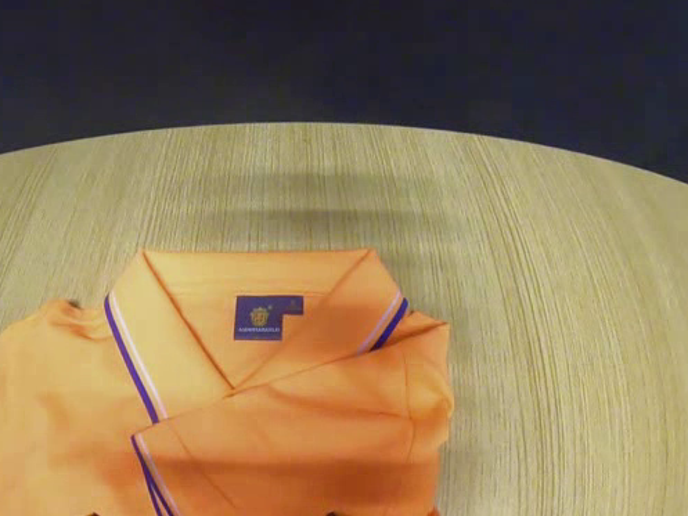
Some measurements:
Please compare pixel x=320, y=255 and the shirt at x=204, y=483 and say which is nearer to the camera. Tell me briefly. The shirt at x=204, y=483 is the nearer one.
Please compare pixel x=355, y=325 and the folded sleeve at x=284, y=440 and say which is nearer to the camera. Tell me briefly. The folded sleeve at x=284, y=440 is the nearer one.
Please compare pixel x=121, y=455 and pixel x=68, y=101 and say which is nearer to the camera. Tell me briefly. Pixel x=121, y=455 is the nearer one.
Please compare pixel x=255, y=307 and pixel x=276, y=471 and say which is nearer to the camera. Tell me briefly. Pixel x=276, y=471 is the nearer one.
How far does the camera sit from pixel x=97, y=484 in cm? Tell me briefly. The camera is 18.6 centimetres from pixel x=97, y=484.
